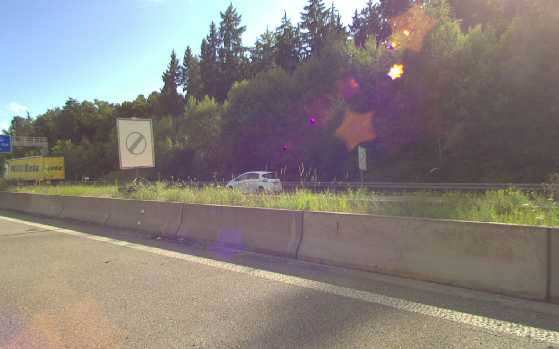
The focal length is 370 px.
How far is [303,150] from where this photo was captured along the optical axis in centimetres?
3136

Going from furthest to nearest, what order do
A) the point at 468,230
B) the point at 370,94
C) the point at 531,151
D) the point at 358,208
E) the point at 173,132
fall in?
the point at 173,132 → the point at 370,94 → the point at 531,151 → the point at 358,208 → the point at 468,230

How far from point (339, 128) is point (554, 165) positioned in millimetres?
12874

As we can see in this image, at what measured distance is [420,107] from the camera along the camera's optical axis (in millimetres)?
26134

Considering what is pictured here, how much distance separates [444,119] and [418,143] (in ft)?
13.2

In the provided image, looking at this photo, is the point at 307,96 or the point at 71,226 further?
the point at 307,96

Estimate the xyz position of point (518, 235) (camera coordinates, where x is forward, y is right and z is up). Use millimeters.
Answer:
(4805, 2941, -727)

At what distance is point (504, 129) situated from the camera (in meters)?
25.6

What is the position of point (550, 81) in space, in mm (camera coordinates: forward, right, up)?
(22004, 15225, 5117)

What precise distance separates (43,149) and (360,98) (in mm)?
62483

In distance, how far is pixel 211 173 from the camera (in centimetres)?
4140

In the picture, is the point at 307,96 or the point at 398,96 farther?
the point at 307,96

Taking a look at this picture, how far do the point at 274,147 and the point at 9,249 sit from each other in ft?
86.1

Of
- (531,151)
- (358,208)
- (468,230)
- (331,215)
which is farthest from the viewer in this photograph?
(531,151)

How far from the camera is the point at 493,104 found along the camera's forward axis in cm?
2289

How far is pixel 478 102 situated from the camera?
23.8 metres

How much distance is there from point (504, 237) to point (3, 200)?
2068 cm

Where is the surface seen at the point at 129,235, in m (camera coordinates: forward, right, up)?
(9.31, -3.91, -1.54)

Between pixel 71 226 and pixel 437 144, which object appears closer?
pixel 71 226

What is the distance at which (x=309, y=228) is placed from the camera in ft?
21.4

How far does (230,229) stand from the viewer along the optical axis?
7.76 metres

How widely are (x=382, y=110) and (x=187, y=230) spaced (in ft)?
79.6

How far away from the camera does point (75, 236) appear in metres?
9.05
